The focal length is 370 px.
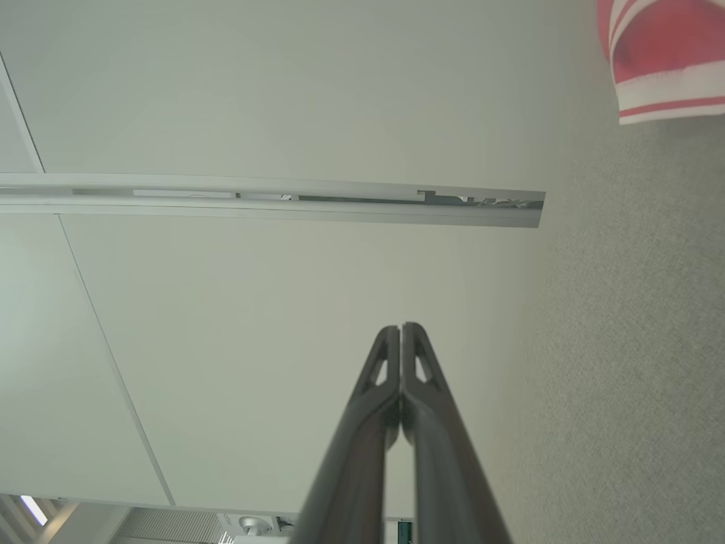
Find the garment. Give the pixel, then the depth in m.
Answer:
(671, 38), 0.158 m

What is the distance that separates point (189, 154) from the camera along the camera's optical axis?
751 millimetres

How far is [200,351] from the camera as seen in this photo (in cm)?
94.9

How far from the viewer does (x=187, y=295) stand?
0.89 meters

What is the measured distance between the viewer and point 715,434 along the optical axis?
0.15 m

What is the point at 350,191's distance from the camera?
747mm

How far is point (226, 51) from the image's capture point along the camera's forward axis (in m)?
0.67

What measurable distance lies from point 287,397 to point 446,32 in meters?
0.87

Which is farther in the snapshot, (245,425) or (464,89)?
(245,425)

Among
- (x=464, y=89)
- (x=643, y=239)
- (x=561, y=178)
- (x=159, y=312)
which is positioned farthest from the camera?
(x=159, y=312)

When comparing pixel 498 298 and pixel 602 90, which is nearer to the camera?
pixel 602 90

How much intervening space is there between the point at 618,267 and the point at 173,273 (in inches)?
34.05

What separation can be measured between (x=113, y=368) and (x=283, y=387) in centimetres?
44.7

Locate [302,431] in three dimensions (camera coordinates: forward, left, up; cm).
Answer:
(102.1, 16.9, -44.6)

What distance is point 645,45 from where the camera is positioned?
0.17 meters

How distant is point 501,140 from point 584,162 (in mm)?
388

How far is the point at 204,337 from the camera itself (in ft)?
3.05

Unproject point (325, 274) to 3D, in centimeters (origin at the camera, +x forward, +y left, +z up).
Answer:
(82.3, 8.1, -0.7)
